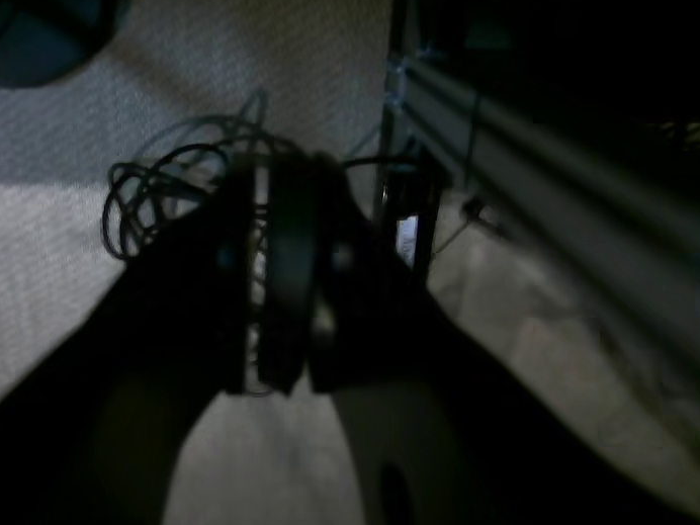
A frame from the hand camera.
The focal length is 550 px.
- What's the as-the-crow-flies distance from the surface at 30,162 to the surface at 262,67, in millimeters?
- 131 mm.
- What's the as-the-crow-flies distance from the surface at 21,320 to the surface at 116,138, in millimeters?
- 129 mm.
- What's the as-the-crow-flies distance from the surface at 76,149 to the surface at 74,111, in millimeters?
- 20 mm.
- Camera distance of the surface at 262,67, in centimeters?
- 26.7 cm.
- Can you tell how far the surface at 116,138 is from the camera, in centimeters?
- 27.0 cm.
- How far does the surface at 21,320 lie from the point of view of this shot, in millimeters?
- 307 mm.
